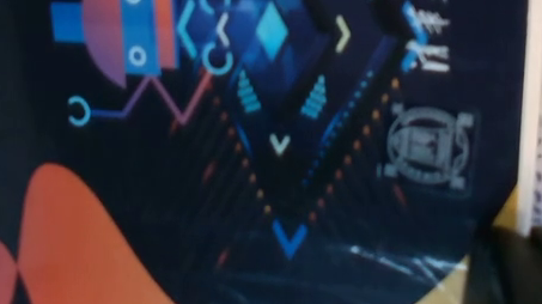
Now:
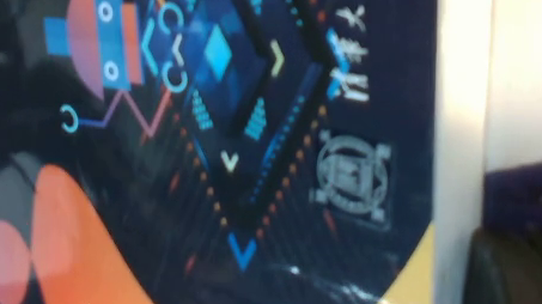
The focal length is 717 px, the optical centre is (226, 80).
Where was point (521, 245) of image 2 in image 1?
on the gripper
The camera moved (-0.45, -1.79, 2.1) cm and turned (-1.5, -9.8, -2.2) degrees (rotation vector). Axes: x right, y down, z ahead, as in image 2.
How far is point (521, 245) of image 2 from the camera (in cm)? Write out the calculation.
Match in image 1: it moves with the camera, so can't triangulate
Depth ≈ 10.6 cm
